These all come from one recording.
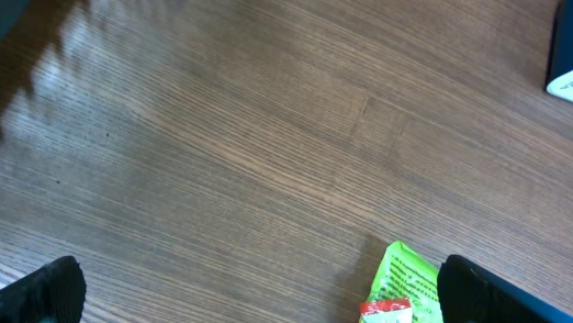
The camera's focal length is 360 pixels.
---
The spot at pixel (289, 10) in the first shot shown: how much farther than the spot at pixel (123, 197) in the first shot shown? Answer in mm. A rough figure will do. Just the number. 43
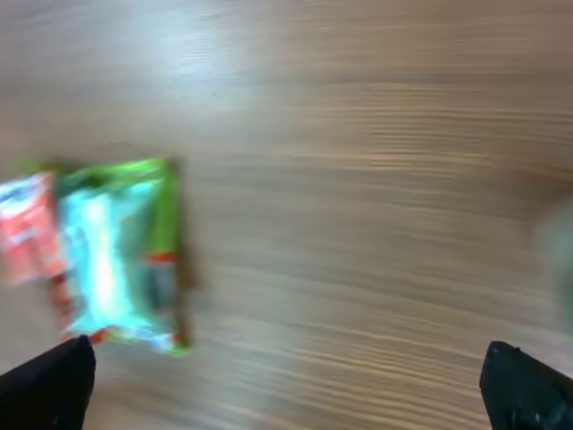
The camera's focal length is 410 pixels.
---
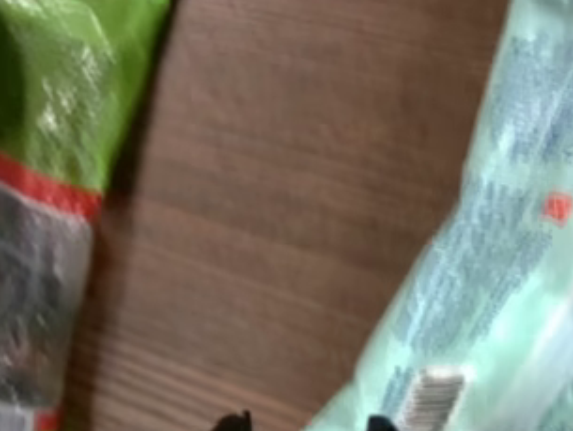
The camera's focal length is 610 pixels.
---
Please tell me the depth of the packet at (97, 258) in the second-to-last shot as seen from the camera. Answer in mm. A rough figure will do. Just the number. 294
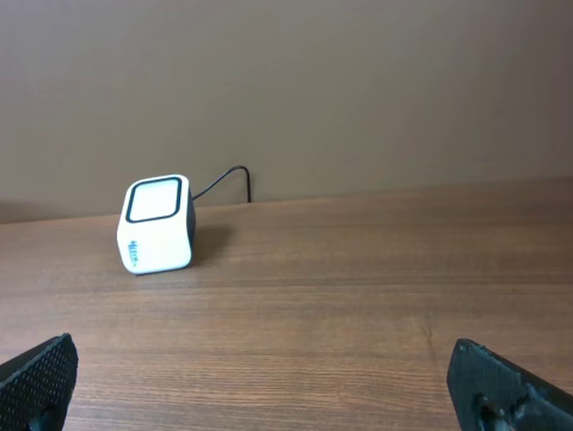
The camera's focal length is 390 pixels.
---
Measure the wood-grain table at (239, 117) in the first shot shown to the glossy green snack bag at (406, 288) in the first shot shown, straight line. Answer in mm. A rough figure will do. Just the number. 175
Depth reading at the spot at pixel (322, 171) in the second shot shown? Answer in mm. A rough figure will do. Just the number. 260
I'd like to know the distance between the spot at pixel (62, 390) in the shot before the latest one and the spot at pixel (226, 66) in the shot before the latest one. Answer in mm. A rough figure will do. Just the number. 124
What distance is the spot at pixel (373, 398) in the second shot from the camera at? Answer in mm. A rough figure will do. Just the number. 304
